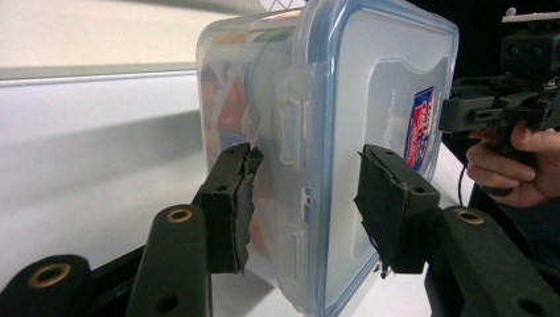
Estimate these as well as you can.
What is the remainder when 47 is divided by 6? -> The remainder is 5.
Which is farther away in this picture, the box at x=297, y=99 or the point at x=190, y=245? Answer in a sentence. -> That's the box at x=297, y=99.
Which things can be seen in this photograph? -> The photograph shows a translucent plastic container with a blue-rimmed lid and a label, black gripper fingers, a person's hand holding a black device, and a white surface.
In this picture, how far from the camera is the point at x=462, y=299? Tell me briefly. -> 2.5 in.
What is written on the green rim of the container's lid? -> The rim of the lid is blue rather than green, and no writing is plainly visible on it.
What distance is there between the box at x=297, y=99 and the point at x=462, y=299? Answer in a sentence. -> They're about 2.6 in apart.
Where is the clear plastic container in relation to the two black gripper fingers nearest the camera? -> The clear plastic container is between the two black gripper fingers.
